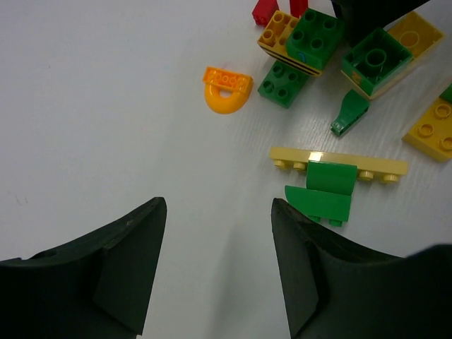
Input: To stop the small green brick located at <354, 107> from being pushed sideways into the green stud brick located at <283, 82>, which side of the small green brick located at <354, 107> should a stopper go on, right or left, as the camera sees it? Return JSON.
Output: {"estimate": "left"}
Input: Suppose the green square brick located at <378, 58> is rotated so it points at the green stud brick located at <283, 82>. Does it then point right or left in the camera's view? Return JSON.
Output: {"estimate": "left"}
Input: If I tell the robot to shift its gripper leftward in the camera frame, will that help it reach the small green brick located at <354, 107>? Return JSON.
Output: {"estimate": "no"}
